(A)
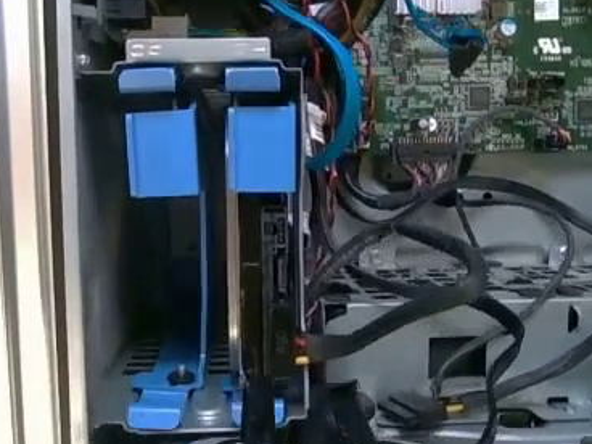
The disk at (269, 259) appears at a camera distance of twenty centimetres.
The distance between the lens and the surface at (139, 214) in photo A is twenty-eight centimetres.
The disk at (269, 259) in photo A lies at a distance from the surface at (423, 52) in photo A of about eighteen centimetres.
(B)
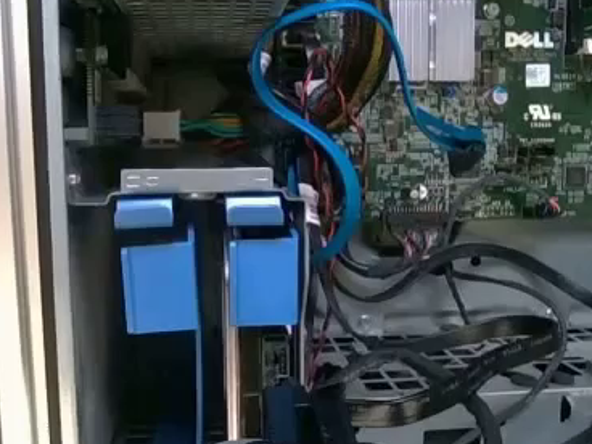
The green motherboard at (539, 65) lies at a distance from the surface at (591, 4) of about four centimetres.
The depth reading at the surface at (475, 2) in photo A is thirty-three centimetres.
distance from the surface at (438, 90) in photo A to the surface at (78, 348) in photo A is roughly twenty-three centimetres
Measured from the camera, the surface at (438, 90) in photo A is thirty-four centimetres away.
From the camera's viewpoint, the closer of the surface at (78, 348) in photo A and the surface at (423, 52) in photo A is the surface at (78, 348) in photo A.
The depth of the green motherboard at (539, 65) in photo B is thirty-four centimetres.
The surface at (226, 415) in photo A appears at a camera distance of twenty-one centimetres.
